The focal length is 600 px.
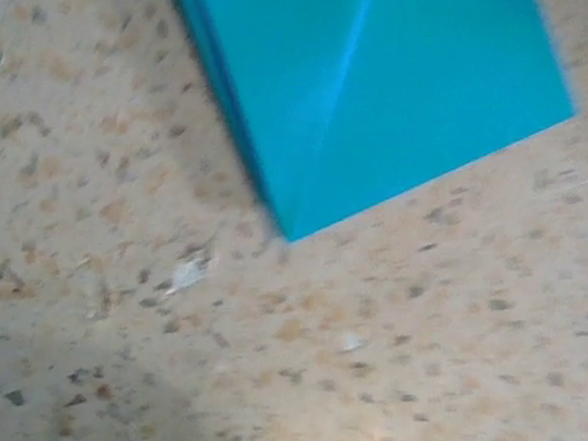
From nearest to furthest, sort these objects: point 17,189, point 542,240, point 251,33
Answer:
point 17,189 → point 251,33 → point 542,240

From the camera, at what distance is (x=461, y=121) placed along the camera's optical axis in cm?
13.9

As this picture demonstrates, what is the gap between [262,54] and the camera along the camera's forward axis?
0.12 meters

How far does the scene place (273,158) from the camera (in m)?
0.12

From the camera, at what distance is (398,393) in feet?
0.39

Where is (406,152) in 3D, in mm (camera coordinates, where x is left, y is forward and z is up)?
(-24, 130, 14)

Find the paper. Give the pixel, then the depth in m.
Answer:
(367,41), 0.130 m

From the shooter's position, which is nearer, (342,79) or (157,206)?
(157,206)

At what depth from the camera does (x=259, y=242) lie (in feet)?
0.37

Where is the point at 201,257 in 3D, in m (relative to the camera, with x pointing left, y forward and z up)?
(0.016, 0.106, -0.007)

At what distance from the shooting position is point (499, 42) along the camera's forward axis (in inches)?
5.84

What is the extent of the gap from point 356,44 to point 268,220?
43 mm

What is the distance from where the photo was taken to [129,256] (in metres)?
0.10

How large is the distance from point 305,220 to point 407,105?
0.04 m

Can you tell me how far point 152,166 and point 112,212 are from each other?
0.036 feet

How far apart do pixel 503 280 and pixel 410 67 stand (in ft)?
0.17

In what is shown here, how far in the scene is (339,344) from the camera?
116mm

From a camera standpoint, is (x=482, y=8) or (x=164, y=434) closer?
(x=164, y=434)
